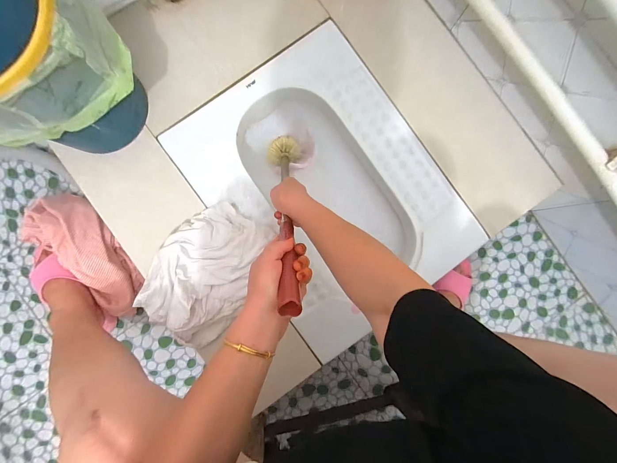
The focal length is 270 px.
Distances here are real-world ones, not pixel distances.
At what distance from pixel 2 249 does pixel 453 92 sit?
108.1 centimetres

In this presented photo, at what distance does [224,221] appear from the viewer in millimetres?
534

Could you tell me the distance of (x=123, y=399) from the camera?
0.324m

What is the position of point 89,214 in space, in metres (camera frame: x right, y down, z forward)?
(-0.485, -0.039, 0.598)

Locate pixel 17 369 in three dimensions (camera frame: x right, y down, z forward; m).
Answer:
(-0.669, 0.317, 0.622)

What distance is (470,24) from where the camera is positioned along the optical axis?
53.1 centimetres

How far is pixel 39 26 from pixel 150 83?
24.8cm

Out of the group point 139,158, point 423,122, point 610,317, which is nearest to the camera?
point 139,158

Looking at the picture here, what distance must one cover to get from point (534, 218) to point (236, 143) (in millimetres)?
764

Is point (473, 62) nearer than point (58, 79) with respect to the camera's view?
No

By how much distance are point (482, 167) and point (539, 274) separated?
14.00 inches

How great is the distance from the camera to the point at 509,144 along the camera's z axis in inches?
22.42

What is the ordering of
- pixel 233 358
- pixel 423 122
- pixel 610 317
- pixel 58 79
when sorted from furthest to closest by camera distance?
1. pixel 610 317
2. pixel 423 122
3. pixel 58 79
4. pixel 233 358

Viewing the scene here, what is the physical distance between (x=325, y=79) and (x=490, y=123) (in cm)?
36.5

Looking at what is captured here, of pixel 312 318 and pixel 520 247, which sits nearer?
pixel 312 318

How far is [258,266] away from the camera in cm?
34.0

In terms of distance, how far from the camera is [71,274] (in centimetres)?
56.7

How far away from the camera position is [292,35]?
0.563 m

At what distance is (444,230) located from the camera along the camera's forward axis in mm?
566

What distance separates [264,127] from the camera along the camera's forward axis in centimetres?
68.4

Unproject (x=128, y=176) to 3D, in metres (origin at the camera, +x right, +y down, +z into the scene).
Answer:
(-0.359, -0.111, 0.539)

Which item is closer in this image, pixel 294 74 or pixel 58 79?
pixel 58 79

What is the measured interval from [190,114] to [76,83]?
19.5 cm
